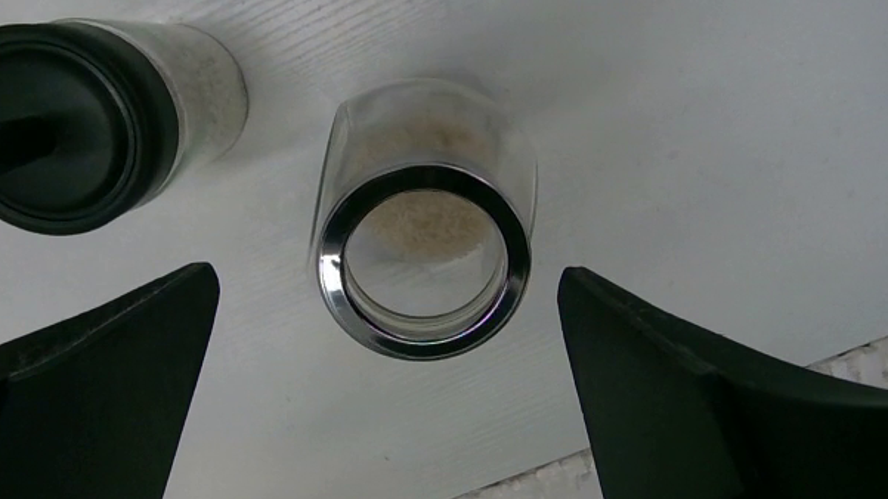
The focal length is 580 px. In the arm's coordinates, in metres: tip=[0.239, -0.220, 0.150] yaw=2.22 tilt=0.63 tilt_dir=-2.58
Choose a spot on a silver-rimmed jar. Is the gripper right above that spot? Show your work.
Silver-rimmed jar: at (452, 256)
Going straight down, the gripper lands at: (381, 177)
Error right in the picture ≈ 0.035 m
Error up in the picture ≈ -0.040 m
Picture right, in the arm's axes = (cos(yaw), sin(yaw)) = (cos(2.22), sin(2.22)) = (-0.605, 0.797)
Picture up, in the arm's axes = (-sin(yaw), cos(yaw)) = (-0.797, -0.605)
Move = error right × picture right + error up × picture up = 0.035 × (-0.605, 0.797) + (-0.040) × (-0.797, -0.605) = (0.011, 0.052) m
Goal = tip + move = (0.239, -0.220) + (0.011, 0.052) = (0.250, -0.168) m
Distance to move = √(0.011² + 0.052²) = 0.053 m
Lined up (within 0.02 m)? 0.053 ≥ 0.02, so no
